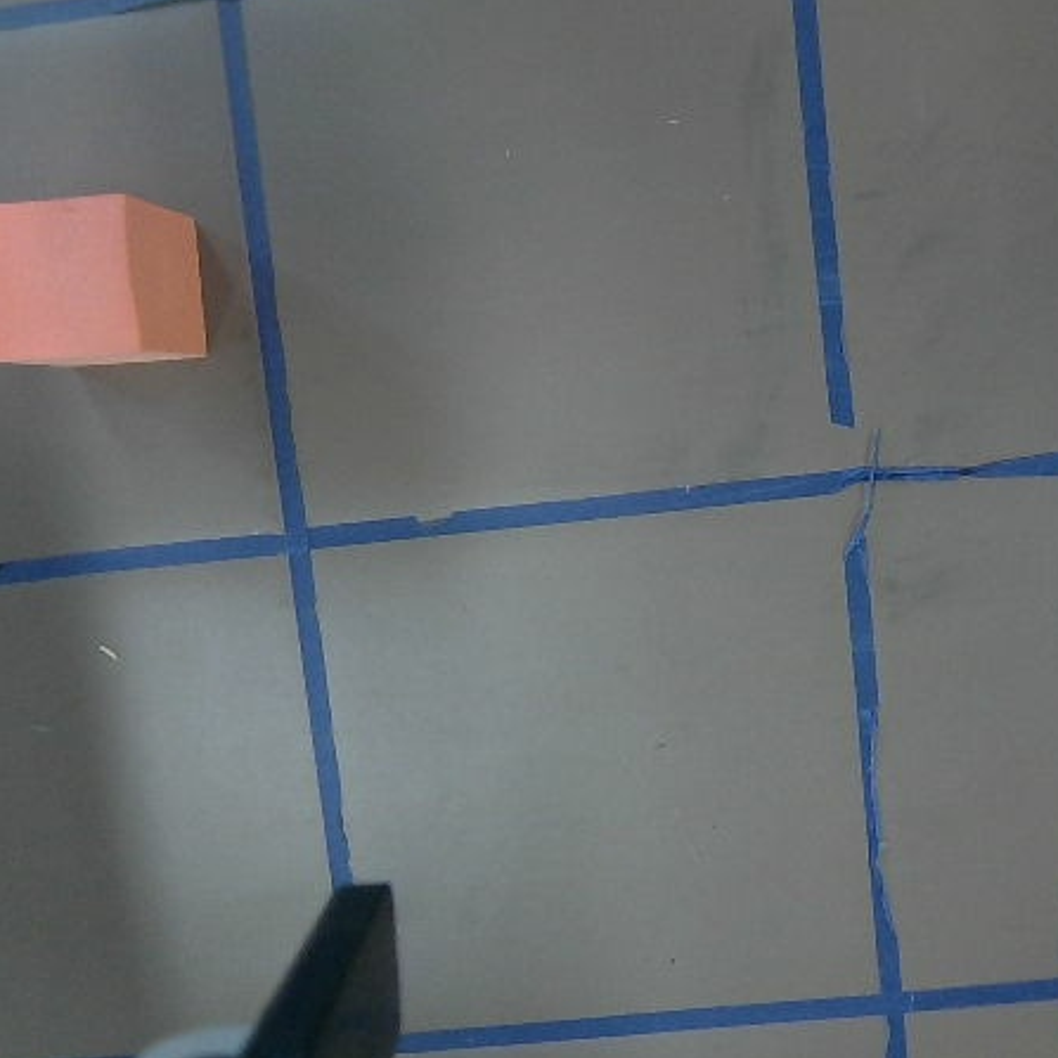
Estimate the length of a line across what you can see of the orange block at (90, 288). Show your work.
Real size: about 6.4 cm
Endpoints: (83, 196), (97, 364)
Apparent size = sqrt((97 - 83)^2 + (364 - 196)^2) = 169 px
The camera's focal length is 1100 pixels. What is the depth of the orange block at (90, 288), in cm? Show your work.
Distance from the camera = focal length * real size / apparent size = 1100 * 6.4 / 169 = 41.7 cm
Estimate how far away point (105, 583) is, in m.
0.49
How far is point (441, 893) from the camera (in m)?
0.50
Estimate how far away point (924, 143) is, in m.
0.46
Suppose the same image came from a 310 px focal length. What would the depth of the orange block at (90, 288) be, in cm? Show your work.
Distance from the camera = focal length * real size / apparent size = 310 * 6.4 / 169 = 11.7 cm
